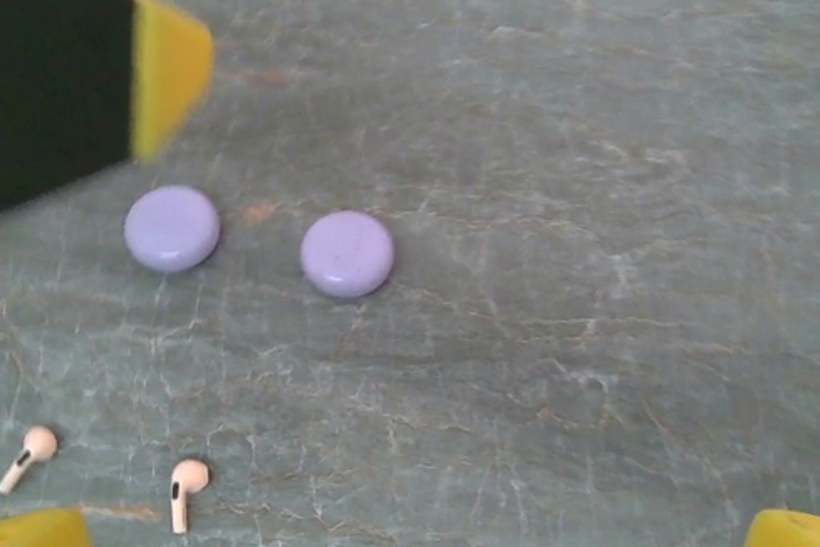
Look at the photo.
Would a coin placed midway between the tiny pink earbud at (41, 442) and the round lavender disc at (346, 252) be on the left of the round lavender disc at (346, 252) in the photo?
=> yes
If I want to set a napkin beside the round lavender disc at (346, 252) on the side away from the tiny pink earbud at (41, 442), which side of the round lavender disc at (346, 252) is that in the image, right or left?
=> right
